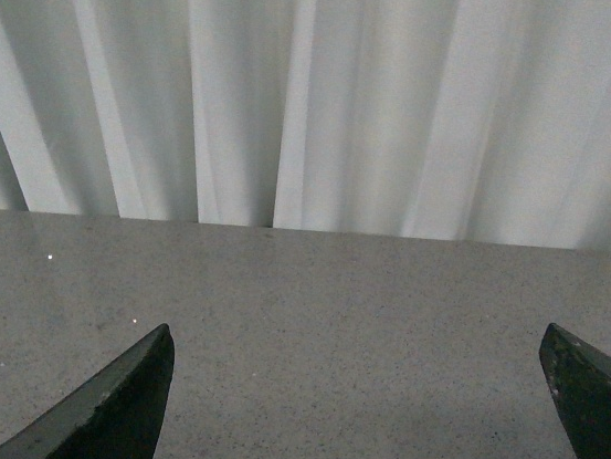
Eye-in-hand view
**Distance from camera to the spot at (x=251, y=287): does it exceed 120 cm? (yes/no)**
no

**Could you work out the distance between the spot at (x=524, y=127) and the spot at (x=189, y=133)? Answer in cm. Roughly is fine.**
47

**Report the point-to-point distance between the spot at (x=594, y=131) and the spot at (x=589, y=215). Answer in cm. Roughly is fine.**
14

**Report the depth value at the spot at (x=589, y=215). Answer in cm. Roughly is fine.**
64

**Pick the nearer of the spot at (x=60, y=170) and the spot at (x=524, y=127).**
spot at (x=524, y=127)

